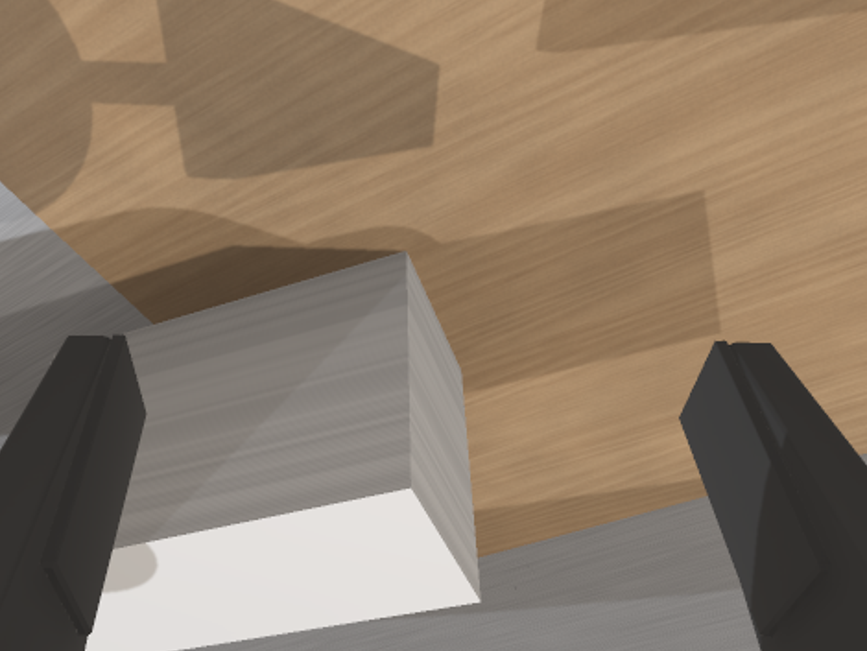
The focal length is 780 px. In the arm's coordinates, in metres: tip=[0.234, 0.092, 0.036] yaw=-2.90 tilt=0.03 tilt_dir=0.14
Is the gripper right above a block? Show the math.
Block: pixel (292, 469)
Where the gripper would land: (410, 117)
Gap right in the image ≈ -0.023 m
Gap up in the image ≈ -0.047 m
Image right, in the arm's axes = (cos(yaw), sin(yaw)) = (cos(-2.90), sin(-2.90)) = (-0.971, -0.239)
Image up, in the arm's axes = (-sin(yaw), cos(yaw)) = (0.239, -0.971)
Move = gap right · image right + gap up · image up = -0.023 · (-0.971, -0.239) + (-0.047) · (0.239, -0.971) = (0.011, 0.051) m
New position = tip + move = (0.234, 0.092) + (0.011, 0.051) = (0.245, 0.143) m
Length of the move = √(0.011² + 0.051²) = 0.052 m
Lined up (within 0.02 m)? 0.052 ≥ 0.02, so no
